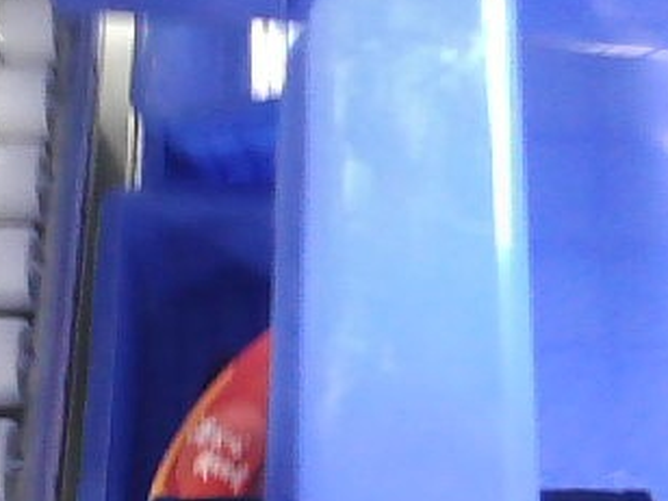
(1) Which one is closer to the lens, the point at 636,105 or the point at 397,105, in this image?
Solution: The point at 397,105, it seems.
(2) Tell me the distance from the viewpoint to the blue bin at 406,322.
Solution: It's 8.8 centimetres away.
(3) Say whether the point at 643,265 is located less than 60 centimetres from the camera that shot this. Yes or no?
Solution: yes
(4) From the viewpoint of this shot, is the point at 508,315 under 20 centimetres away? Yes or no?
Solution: yes
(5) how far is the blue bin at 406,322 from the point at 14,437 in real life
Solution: 31.1 centimetres
